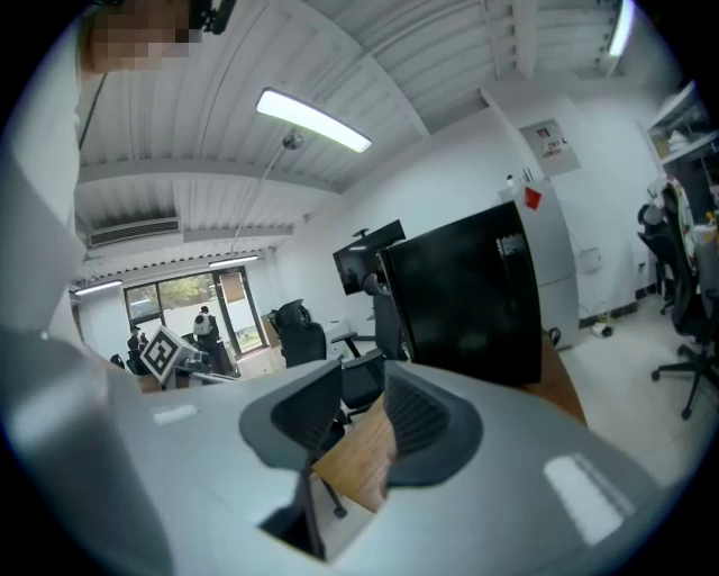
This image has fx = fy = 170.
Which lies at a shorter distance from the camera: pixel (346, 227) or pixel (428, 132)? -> Pixel (428, 132) is nearer the lens.
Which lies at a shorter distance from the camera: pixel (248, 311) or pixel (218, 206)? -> Pixel (218, 206) is nearer the lens.
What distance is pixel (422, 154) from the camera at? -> That's 1.82 m.
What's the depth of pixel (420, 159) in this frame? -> Roughly 1.85 m from the viewpoint.
